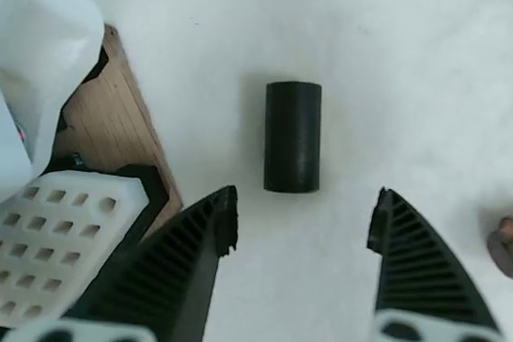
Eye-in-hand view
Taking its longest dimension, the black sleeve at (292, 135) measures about 36 mm.
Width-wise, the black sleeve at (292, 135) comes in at 18 mm.
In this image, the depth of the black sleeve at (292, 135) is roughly 135 mm.
